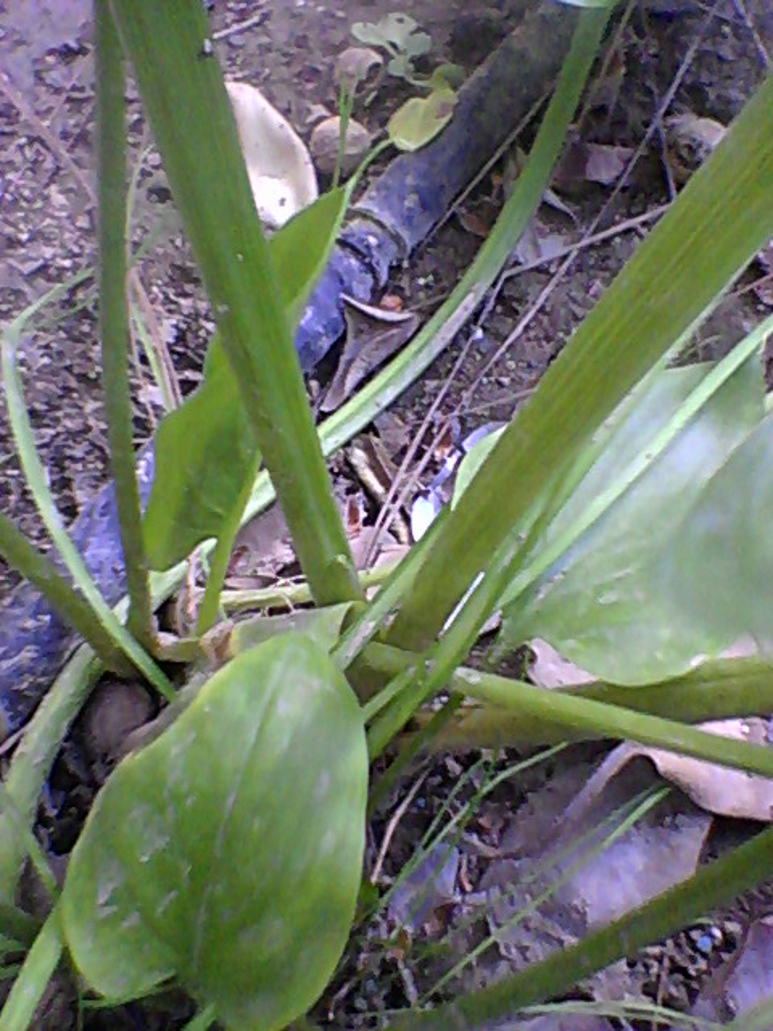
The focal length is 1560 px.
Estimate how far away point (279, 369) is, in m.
0.341
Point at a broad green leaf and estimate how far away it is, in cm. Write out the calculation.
Position in the image: (219, 409)
Endpoints: (155, 567), (332, 190)
Apparent size = sqrt((332 - 155)^2 + (567 - 190)^2) = 416 px
Real size: about 10.1 cm
Depth = focal length * real size / apparent size = 1560 * 10.1 / 416 = 37.9 cm
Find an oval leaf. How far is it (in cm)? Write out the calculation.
Position in the image: (229, 844)
Endpoints: (142, 993), (319, 648)
Apparent size = sqrt((319 - 142)^2 + (993 - 648)^2) = 388 px
Real size: about 7.9 cm
Depth = focal length * real size / apparent size = 1560 * 7.9 / 388 = 31.8 cm
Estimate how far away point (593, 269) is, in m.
0.584
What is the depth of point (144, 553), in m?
0.396
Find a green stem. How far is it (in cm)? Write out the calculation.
Position in the image: (223, 556)
Endpoints: (198, 637), (255, 455)
Apparent size = sqrt((255 - 198)^2 + (637 - 455)^2) = 191 px
Real size: about 5.0 cm
Depth = focal length * real size / apparent size = 1560 * 5.0 / 191 = 40.8 cm
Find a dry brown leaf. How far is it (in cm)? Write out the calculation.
Position in the image: (272, 157)
Endpoints: (243, 82), (292, 216)
Apparent size = sqrt((292 - 243)^2 + (216 - 82)^2) = 143 px
Real size: about 5.0 cm
Depth = focal length * real size / apparent size = 1560 * 5.0 / 143 = 54.5 cm
